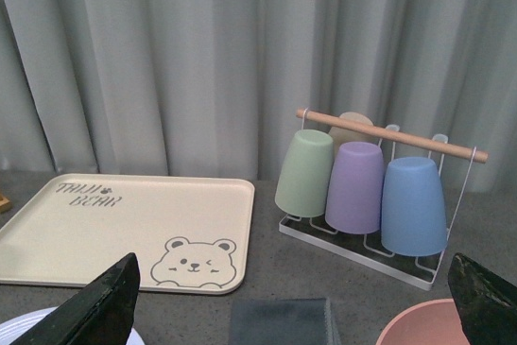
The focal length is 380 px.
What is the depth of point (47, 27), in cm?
59.6
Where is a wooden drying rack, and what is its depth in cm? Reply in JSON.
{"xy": [461, 152], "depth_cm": 44.6}
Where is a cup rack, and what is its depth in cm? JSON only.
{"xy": [365, 250], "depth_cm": 54.1}
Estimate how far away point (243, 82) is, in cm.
64.2
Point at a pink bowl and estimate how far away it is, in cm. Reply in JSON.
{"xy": [423, 330], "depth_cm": 35.3}
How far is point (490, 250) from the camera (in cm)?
56.1
